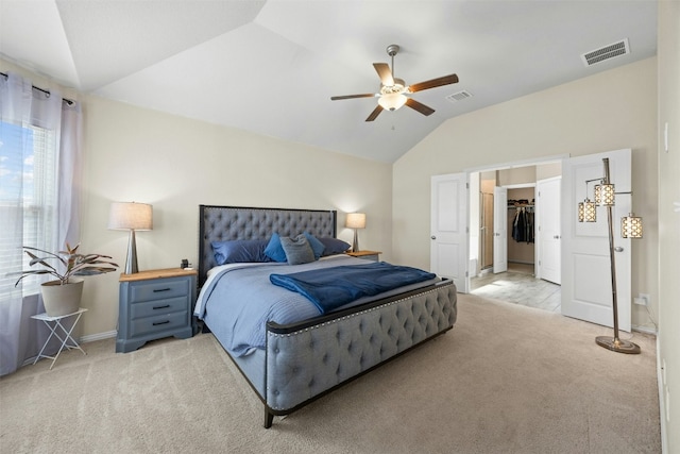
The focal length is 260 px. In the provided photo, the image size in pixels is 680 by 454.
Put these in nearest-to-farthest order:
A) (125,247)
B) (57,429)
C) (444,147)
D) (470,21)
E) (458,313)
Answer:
(57,429) < (470,21) < (125,247) < (458,313) < (444,147)

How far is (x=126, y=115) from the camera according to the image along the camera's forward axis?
9.78 feet

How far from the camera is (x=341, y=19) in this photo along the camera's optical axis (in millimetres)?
2482

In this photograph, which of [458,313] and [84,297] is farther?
[458,313]

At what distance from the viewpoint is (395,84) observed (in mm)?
2551

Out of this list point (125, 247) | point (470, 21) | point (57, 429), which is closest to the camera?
point (57, 429)

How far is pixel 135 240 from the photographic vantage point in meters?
2.93

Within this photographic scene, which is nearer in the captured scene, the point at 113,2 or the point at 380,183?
the point at 113,2

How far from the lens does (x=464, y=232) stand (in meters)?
4.70

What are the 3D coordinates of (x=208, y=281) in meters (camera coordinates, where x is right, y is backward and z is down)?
(-1.42, -2.87, 0.59)

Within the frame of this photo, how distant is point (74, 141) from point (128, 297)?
163 cm

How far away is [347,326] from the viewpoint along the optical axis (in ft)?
6.13

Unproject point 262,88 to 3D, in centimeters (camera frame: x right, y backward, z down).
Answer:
(-95, -327, -171)

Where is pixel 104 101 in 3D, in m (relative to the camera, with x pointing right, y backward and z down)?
(-2.55, -2.87, -1.36)

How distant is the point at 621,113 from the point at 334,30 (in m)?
3.61

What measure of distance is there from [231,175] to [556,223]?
6379 mm

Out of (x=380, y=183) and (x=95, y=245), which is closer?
(x=95, y=245)

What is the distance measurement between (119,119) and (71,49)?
86cm

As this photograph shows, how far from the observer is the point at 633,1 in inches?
91.0

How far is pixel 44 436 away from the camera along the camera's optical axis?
1.56 m

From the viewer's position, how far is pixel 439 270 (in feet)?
16.6

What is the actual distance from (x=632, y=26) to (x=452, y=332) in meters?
3.58

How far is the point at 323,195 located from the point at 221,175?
1.74 metres
